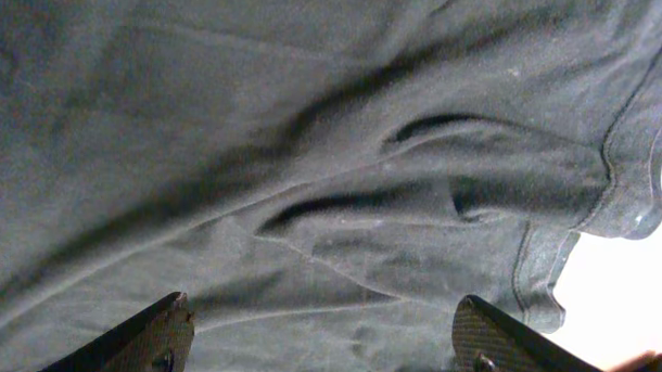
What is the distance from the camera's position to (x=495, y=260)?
0.217 metres

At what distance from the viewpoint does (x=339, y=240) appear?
21.2cm

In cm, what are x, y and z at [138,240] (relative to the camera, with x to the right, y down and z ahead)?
(-11.7, 3.3, 21.1)

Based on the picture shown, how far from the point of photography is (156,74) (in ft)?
0.581

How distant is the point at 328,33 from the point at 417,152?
0.077 metres

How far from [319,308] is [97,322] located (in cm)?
15.2

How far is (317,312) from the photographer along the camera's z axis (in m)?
0.232

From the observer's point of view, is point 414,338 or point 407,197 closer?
point 407,197

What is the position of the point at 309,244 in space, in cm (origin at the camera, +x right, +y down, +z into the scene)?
(-1.3, 3.5, 21.2)

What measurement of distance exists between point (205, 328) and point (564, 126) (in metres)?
0.248

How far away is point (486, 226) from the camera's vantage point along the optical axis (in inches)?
8.18

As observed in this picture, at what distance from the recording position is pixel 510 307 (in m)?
0.233

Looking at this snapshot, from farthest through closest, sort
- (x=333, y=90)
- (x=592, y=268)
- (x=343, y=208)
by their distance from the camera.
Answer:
(x=592, y=268) > (x=343, y=208) > (x=333, y=90)

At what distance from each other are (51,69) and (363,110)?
16.2 centimetres

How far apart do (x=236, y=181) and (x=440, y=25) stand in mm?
133

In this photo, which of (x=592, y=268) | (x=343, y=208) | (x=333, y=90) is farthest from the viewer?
(x=592, y=268)

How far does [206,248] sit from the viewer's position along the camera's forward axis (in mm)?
213

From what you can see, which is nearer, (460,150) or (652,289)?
(460,150)

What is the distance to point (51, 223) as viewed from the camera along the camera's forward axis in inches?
8.09

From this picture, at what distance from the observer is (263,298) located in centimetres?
22.6

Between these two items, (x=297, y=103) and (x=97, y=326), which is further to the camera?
(x=97, y=326)

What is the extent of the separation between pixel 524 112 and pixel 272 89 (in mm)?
130

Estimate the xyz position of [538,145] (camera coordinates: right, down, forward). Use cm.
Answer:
(11.2, -2.2, 19.1)
